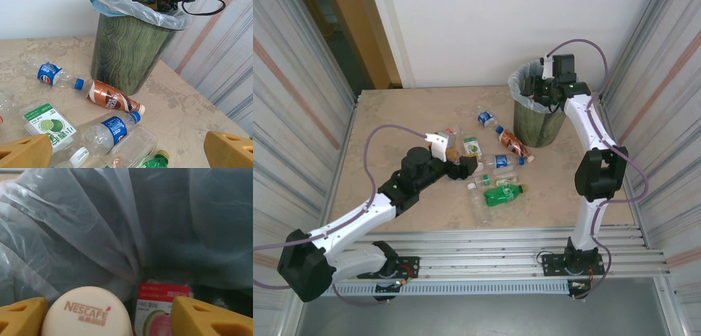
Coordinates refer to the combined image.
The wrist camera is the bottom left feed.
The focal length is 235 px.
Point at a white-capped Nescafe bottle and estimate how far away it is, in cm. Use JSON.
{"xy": [87, 329], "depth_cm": 7.7}
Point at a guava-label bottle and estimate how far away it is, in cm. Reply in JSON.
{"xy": [157, 326], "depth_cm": 22.4}
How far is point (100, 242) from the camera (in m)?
0.170
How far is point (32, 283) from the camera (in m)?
0.131
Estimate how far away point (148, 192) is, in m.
0.156
